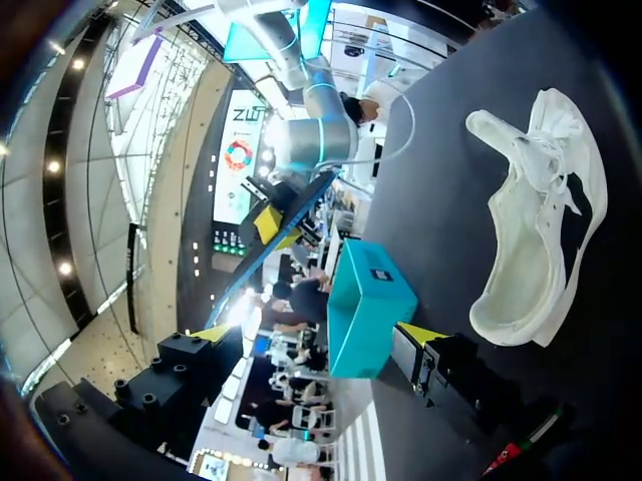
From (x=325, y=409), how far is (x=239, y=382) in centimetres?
274.3

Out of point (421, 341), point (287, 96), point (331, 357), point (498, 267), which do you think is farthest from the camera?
point (287, 96)

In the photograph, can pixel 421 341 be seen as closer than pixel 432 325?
Yes

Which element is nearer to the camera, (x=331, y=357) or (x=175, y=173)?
(x=331, y=357)

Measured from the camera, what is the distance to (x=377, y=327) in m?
0.447

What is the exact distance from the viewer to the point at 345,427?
2.380 m

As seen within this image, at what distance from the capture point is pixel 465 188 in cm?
32.0

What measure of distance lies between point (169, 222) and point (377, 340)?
19.039ft

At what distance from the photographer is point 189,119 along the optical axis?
3947 millimetres

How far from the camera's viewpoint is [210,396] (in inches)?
2.47

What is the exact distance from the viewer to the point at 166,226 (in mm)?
4484

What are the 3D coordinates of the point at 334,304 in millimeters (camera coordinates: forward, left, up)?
(851, -63, -241)

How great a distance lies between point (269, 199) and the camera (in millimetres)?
266

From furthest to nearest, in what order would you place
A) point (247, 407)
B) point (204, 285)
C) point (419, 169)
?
point (204, 285) > point (247, 407) > point (419, 169)

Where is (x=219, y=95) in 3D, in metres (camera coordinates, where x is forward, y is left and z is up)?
(4.160, 2.674, 4.015)

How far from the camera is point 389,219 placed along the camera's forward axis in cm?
71.4

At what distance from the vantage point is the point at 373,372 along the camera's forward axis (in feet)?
1.677

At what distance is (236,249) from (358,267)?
6.799m

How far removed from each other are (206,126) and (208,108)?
52.8 cm

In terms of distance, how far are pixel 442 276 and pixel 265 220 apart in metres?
0.345

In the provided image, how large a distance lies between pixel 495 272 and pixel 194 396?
23.9cm

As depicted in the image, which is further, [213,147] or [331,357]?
[213,147]

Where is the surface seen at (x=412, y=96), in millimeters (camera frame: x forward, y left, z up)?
(578, -341, 544)
